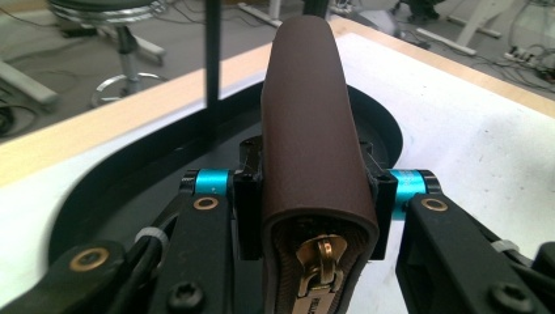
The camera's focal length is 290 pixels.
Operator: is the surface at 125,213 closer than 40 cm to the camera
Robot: yes
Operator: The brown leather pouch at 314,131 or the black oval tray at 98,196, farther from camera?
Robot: black oval tray
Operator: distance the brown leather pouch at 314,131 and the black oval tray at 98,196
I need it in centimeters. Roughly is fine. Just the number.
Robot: 17
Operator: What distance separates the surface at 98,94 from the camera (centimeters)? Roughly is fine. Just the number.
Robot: 117
